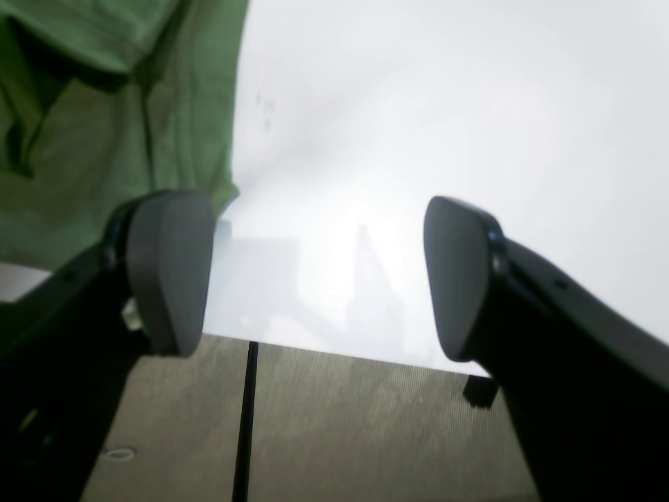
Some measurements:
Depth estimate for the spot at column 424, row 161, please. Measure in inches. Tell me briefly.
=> Somewhere near 8.2 inches.
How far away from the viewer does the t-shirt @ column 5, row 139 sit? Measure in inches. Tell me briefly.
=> Close to 6.4 inches.
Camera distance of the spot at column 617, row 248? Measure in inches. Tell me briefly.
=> 9.6 inches.
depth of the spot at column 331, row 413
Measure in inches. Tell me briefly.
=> Looks like 41.1 inches.
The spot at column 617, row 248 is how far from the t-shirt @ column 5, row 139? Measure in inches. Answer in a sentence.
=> I get 13.3 inches.
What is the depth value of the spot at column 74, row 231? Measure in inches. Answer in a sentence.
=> That's 6.5 inches.
